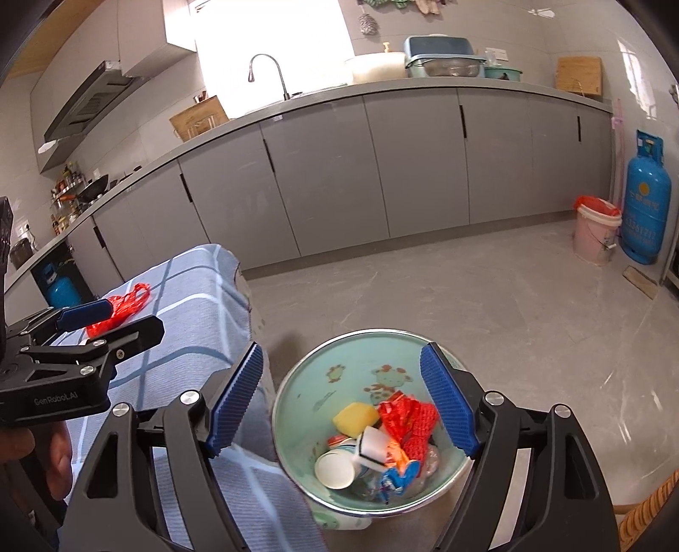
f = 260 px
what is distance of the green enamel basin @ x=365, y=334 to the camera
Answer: 12.5 inches.
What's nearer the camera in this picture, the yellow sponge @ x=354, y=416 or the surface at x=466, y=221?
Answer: The yellow sponge @ x=354, y=416.
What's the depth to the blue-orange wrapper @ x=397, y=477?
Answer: 8.2 inches.
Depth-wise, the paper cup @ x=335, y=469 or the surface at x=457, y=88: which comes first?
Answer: The paper cup @ x=335, y=469.
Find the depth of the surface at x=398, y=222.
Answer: 45.0 inches.
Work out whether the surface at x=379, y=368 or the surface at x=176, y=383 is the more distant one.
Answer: The surface at x=379, y=368.
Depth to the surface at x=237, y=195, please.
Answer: 41.4 inches.
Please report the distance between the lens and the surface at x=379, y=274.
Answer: 44.0 inches.
